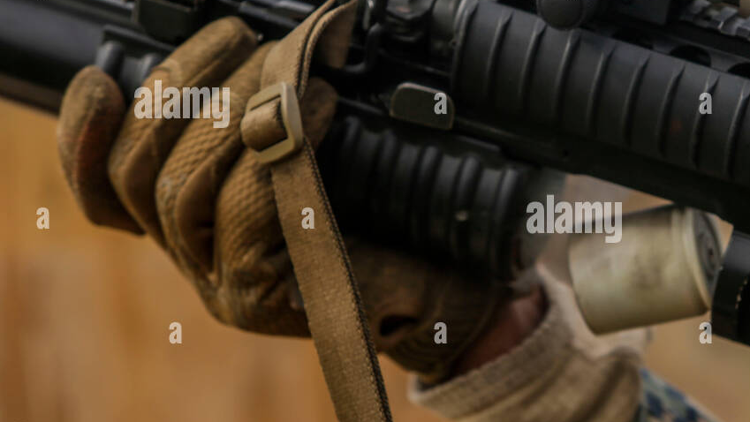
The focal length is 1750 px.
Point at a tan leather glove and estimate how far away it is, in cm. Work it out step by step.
Location: (241, 206)
Opposite edges: (72, 82), (462, 350)
Span in the image = √((462 − 72)² + (350 − 82)²) = 473 px
Physical span ≈ 18.5 cm
Distance from the camera = focal length × physical span / span in the image = 1750 × 18.5 / 473 = 68.4 cm
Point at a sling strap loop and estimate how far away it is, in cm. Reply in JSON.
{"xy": [337, 307], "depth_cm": 64.5}
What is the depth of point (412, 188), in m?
0.680
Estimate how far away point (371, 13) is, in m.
0.674
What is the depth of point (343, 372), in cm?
64.1
